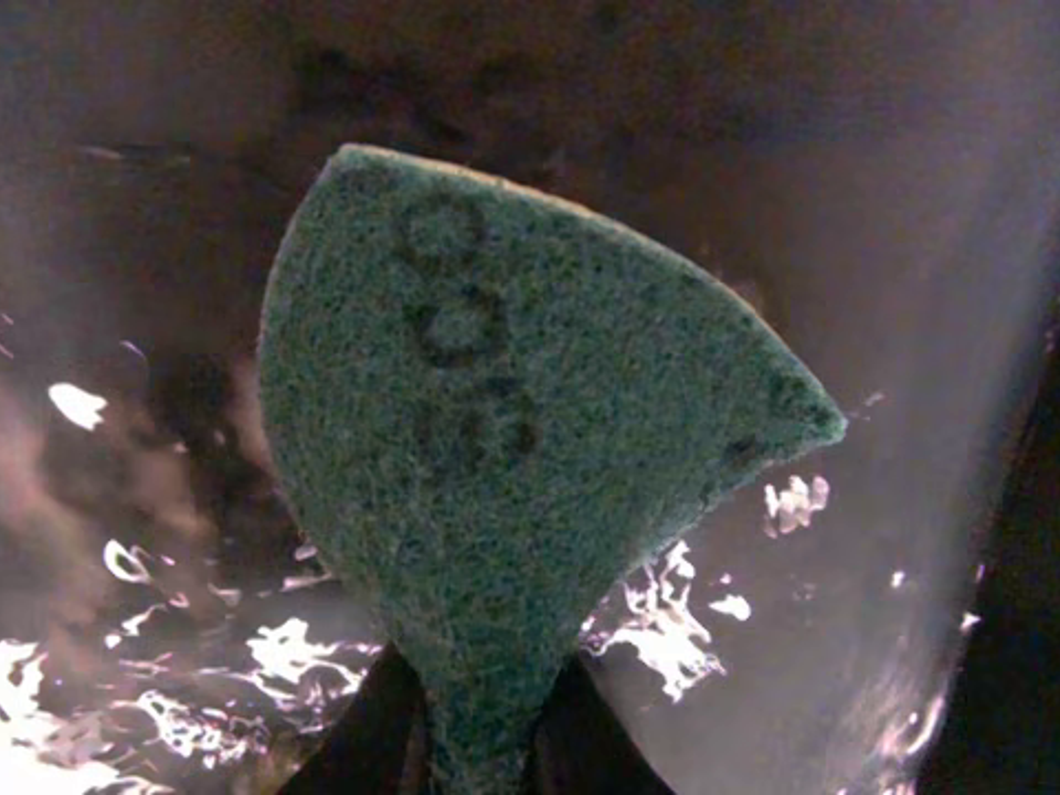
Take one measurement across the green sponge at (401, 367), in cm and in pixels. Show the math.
Physical size ≈ 5.2 cm
Edges: (279, 254), (624, 573)
Size in the image = sqrt((624 - 279)^2 + (573 - 254)^2) = 470 px
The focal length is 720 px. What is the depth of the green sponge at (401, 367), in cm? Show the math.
Distance from the camera = focal length * physical size / size in the image = 720 * 5.2 / 470 = 8.0 cm
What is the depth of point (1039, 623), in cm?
9.8
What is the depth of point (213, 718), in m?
0.10
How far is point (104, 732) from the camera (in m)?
0.10
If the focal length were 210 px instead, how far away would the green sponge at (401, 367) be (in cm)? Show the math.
Distance from the camera = focal length * physical size / size in the image = 210 * 5.2 / 470 = 2.3 cm
